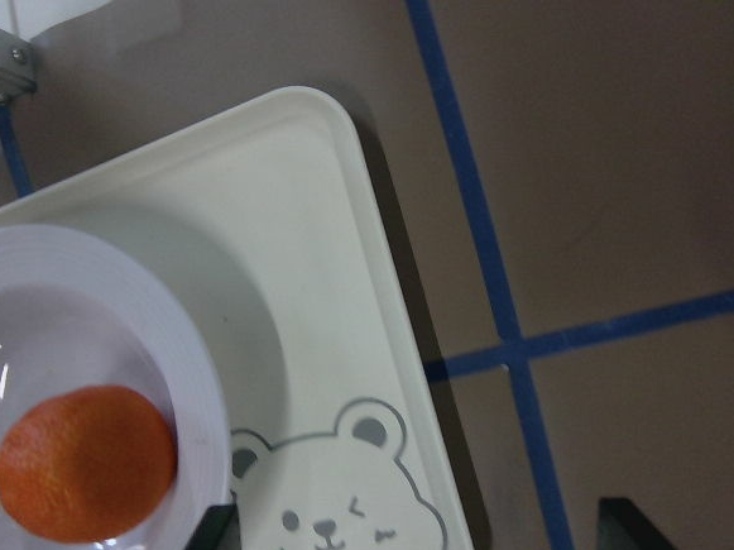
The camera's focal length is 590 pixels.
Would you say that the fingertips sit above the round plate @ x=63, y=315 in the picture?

no

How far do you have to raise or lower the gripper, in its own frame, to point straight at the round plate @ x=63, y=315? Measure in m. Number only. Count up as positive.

0.04

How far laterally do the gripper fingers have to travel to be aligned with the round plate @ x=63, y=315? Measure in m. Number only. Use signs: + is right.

-0.17

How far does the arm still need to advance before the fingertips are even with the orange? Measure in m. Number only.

0.08

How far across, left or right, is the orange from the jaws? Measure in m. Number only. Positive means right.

-0.13

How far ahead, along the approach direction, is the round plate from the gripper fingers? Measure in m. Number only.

0.15

